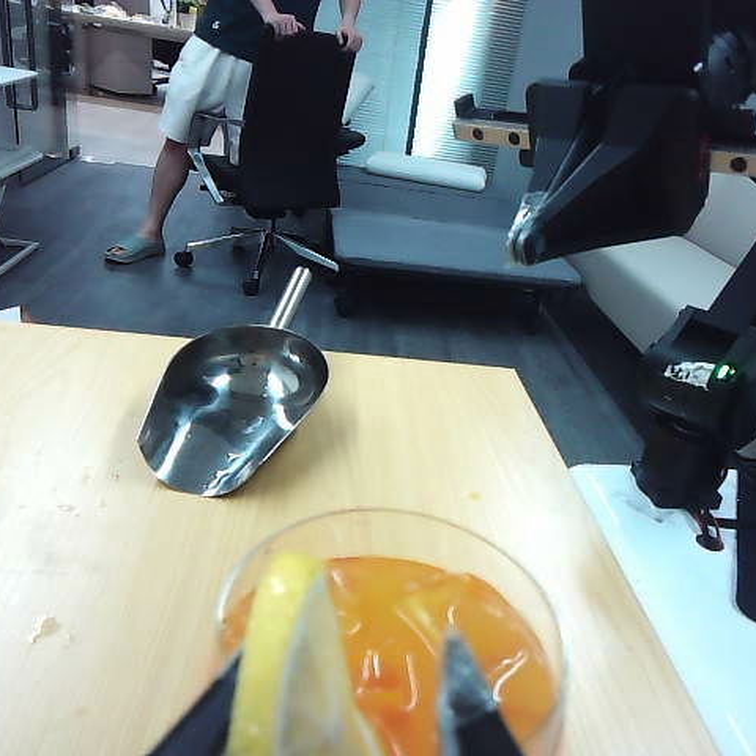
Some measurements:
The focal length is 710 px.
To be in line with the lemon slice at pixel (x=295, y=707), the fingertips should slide 7mm left.
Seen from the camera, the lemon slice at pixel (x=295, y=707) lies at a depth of 92mm.
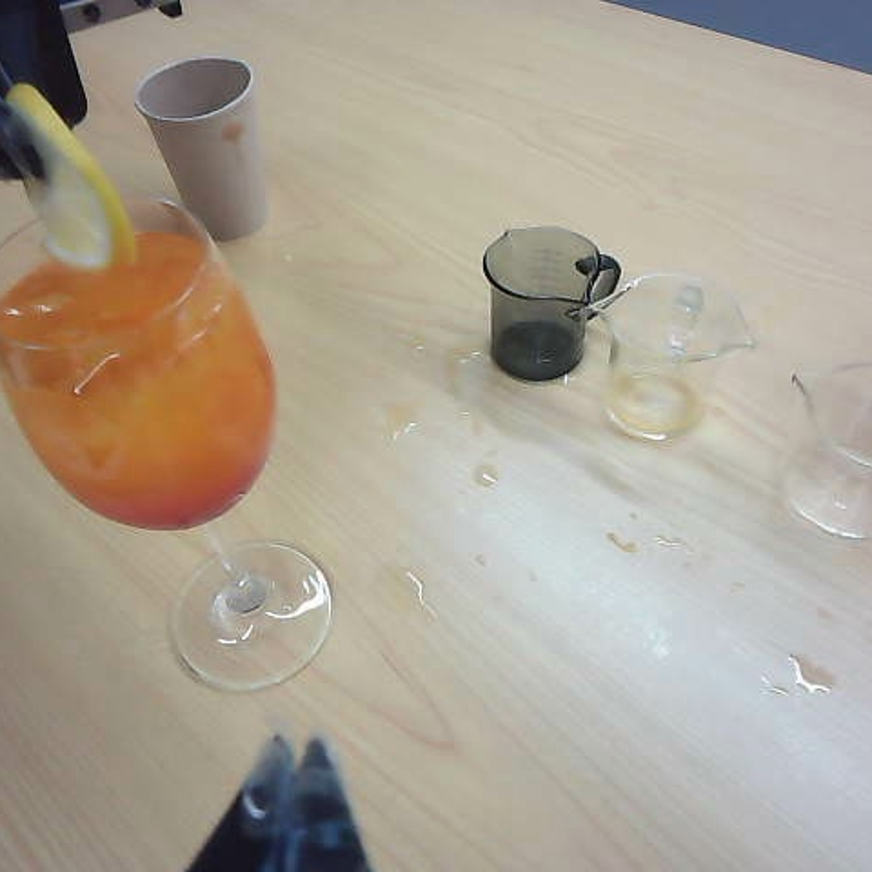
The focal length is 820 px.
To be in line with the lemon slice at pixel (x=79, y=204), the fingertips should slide 77mm left.
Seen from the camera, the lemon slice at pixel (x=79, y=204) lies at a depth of 229mm.
